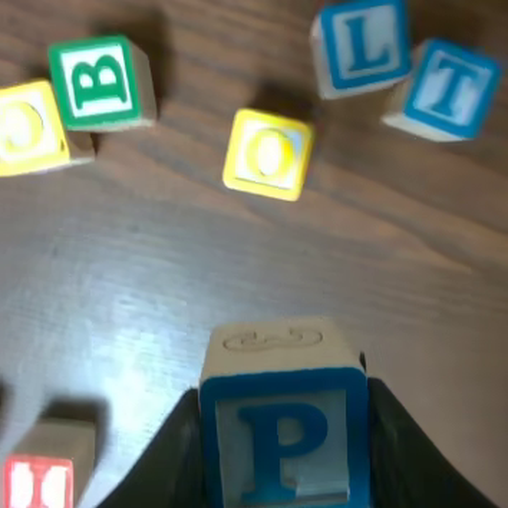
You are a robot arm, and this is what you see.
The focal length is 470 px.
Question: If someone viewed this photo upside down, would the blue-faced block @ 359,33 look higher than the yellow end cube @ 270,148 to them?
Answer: No

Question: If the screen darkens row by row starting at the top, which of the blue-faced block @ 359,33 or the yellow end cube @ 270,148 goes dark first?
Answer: The blue-faced block

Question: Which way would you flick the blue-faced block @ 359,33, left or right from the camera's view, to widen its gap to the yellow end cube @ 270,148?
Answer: Right

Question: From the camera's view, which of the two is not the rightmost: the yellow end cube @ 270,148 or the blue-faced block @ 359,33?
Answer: The yellow end cube

